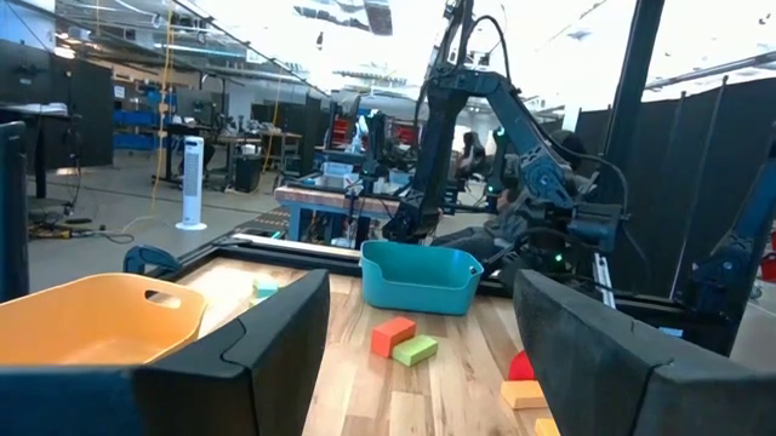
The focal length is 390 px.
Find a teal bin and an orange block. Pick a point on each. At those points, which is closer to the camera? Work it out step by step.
Teal bin: pixel (432, 290), depth: about 60.9 cm
Orange block: pixel (394, 331), depth: about 51.0 cm
Compare the depths: 51.0 < 60.9
Answer: orange block
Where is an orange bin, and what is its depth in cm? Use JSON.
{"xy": [112, 319], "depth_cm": 43.4}
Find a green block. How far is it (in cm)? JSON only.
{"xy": [416, 349], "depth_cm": 49.9}
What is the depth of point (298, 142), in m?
4.865
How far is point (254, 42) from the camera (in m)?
4.648
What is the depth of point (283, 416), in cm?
7.3
